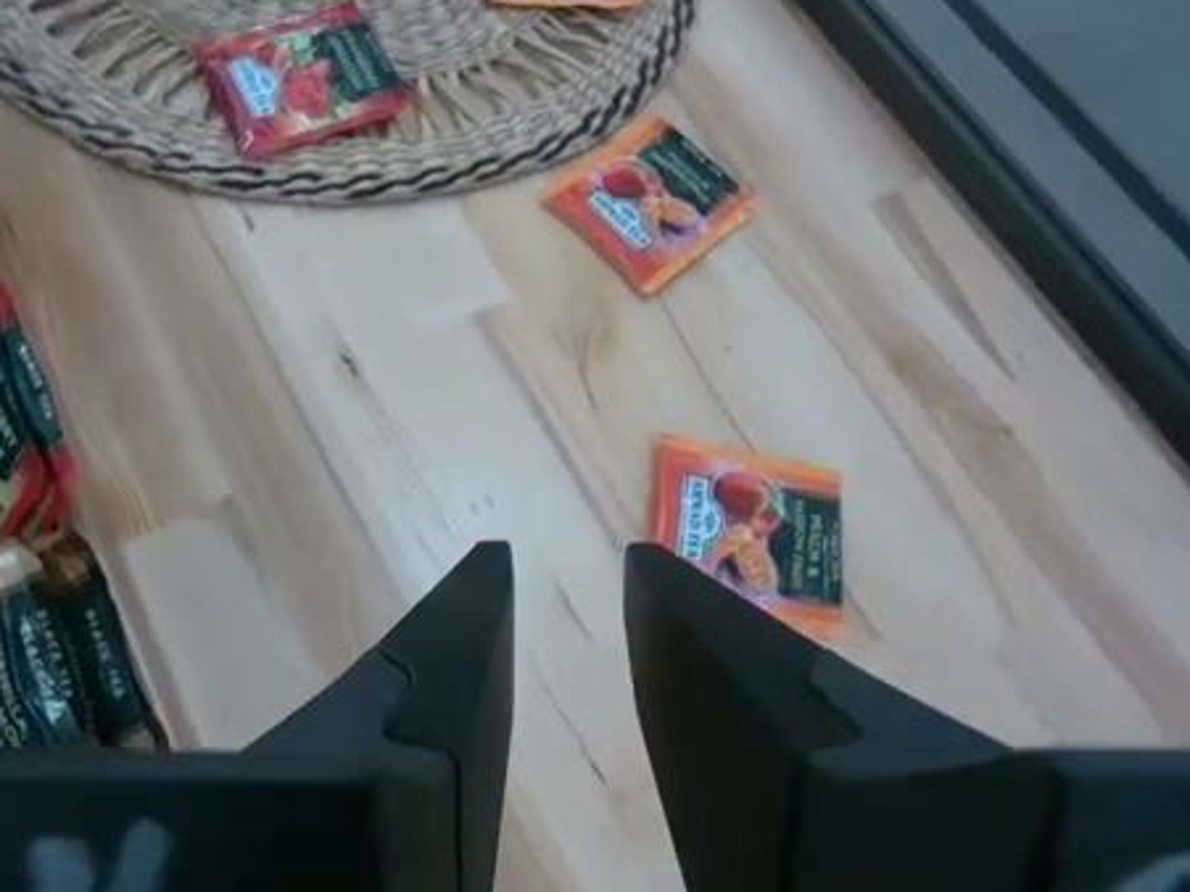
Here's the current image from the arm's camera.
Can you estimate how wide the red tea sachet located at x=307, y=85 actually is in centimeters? 7.4
